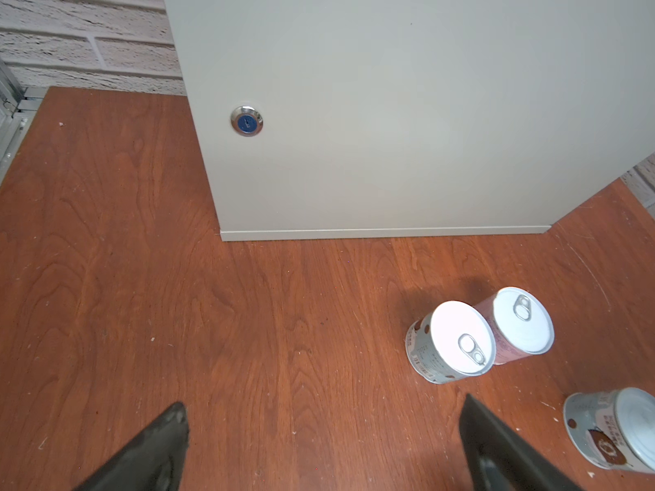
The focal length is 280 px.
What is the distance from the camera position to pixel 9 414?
0.24m

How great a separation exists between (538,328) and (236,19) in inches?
15.88

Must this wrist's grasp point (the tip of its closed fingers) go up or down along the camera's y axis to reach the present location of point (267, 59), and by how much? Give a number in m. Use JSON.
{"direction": "up", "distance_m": 0.177}

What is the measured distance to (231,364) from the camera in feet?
0.98

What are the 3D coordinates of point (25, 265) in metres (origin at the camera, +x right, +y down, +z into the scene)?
(-0.345, 0.022, 0.312)

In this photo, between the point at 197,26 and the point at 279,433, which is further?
the point at 279,433

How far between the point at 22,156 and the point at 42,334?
0.836 feet

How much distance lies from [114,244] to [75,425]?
0.609 ft

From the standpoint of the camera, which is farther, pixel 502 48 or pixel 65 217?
pixel 65 217

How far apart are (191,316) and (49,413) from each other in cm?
14.1

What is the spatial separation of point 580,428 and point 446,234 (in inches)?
10.59

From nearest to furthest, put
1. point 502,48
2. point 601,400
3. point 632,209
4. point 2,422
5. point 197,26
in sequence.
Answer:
1. point 197,26
2. point 502,48
3. point 2,422
4. point 601,400
5. point 632,209

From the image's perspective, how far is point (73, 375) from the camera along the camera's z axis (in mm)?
269

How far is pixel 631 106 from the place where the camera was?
11.19 inches

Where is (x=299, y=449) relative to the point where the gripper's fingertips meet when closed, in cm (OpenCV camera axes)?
(-2.7, 13.9, 18.0)

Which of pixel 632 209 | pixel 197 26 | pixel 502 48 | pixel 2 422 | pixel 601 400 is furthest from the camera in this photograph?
pixel 632 209

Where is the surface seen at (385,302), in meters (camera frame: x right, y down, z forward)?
(0.077, 0.073, 0.368)

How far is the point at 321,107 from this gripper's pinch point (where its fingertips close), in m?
0.22

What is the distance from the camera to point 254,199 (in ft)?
1.04

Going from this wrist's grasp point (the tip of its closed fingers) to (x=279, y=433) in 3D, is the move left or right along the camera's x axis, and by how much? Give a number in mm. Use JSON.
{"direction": "left", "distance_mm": 48}

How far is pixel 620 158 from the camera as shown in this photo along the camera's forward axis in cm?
35.2

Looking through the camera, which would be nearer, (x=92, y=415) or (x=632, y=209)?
(x=92, y=415)

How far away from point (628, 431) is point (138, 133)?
709 mm

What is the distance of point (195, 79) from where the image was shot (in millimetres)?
204

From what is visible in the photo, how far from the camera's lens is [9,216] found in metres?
0.34

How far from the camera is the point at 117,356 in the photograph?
284 mm

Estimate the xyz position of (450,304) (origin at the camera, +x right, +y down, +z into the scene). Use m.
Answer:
(0.140, 0.063, 0.312)
